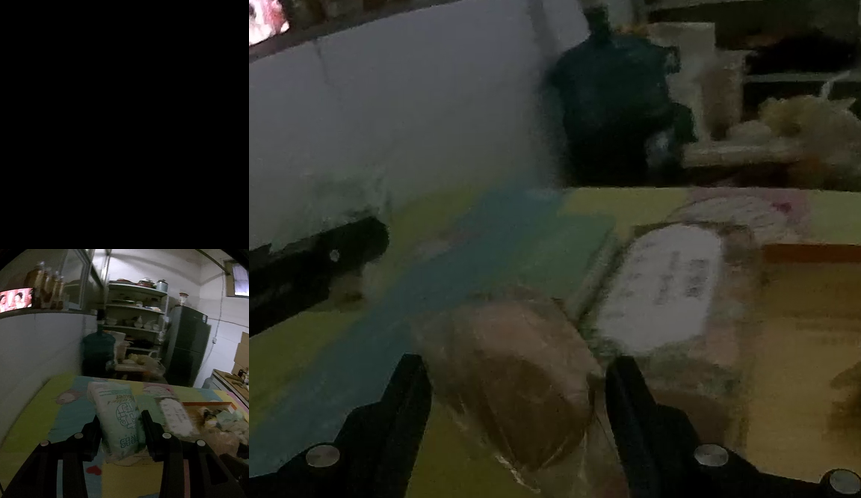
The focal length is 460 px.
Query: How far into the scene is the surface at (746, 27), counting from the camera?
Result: 174.2 cm.
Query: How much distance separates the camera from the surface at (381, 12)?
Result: 56.1 cm.
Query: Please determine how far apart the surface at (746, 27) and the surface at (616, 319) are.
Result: 200.1 cm.
